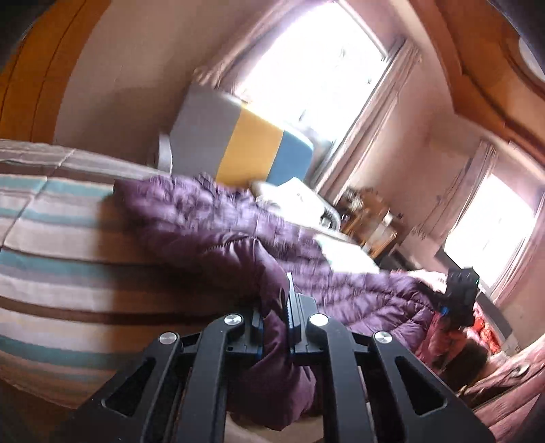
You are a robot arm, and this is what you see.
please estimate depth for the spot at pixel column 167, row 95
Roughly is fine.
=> Roughly 3 ft.
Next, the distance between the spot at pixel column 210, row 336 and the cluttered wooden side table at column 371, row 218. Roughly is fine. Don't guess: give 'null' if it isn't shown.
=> Roughly 7 ft.
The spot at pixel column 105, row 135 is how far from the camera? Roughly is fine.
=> Roughly 3 ft.
